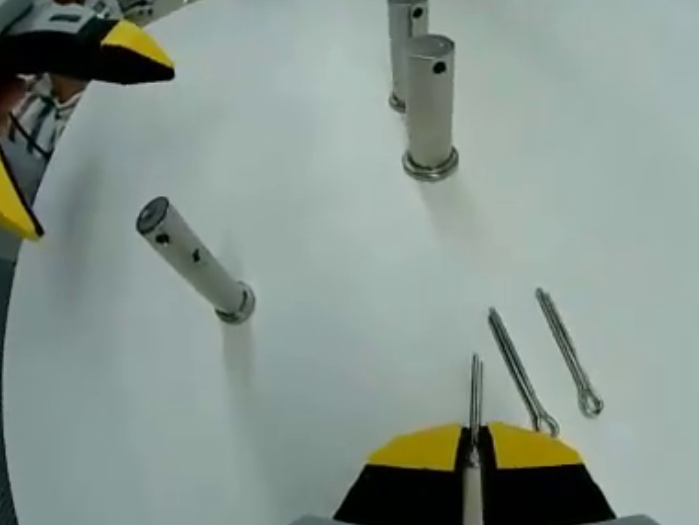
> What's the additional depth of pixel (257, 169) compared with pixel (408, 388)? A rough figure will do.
About 0.07 metres
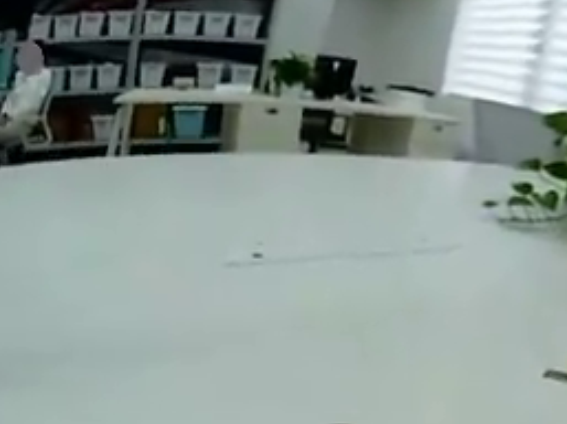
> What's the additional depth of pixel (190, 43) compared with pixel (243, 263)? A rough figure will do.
About 4.32 metres
